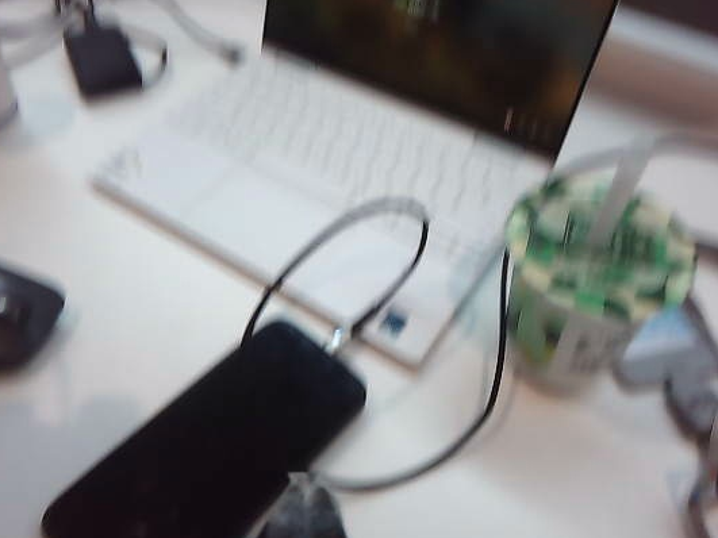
**Question:** Checking: how far is the surface at (x=29, y=234) from the surface at (x=564, y=4), in inches? No need to be exact.
**Answer:** 16 inches

**Question:** Taking depth into account, what's the distance between the surface at (x=392, y=227) and the surface at (x=234, y=431), in inches? No need to be exact.
**Answer:** 7 inches

**Question:** Depth of the surface at (x=674, y=465) from the viewer, in inches? No need to be exact.
**Answer:** 13 inches

**Question:** how far away is the surface at (x=160, y=15) from the camera in this shot
(Unit: inches) No need to be exact.
**Answer:** 25 inches

**Question:** Give me the depth of the surface at (x=392, y=227). (Unit: inches) No need to be exact.
**Answer:** 17 inches

**Question:** distance camera the surface at (x=29, y=234)
(Unit: inches) No need to be exact.
**Answer:** 17 inches

**Question:** The surface at (x=234, y=431) — depth, in inches? No need to be exact.
**Answer:** 13 inches

**Question:** From this vantage point, how far off is the surface at (x=31, y=380), in inches? No need to be exact.
**Answer:** 14 inches

